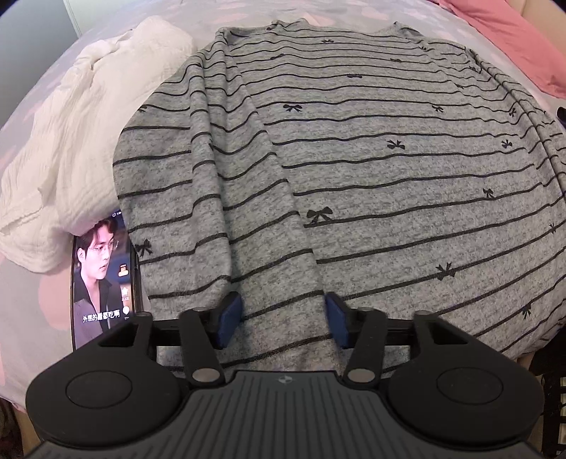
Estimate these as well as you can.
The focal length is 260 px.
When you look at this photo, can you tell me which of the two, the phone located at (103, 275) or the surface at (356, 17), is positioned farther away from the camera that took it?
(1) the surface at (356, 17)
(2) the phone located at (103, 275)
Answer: 1
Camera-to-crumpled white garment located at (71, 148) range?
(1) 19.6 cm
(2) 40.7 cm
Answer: 1
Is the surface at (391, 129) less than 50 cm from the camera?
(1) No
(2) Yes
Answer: 2
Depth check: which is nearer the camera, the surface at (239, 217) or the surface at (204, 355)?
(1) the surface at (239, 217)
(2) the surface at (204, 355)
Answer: 2
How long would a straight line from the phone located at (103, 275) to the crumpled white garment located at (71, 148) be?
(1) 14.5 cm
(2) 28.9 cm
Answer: 1
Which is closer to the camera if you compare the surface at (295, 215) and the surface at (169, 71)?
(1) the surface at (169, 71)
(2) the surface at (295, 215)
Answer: 2
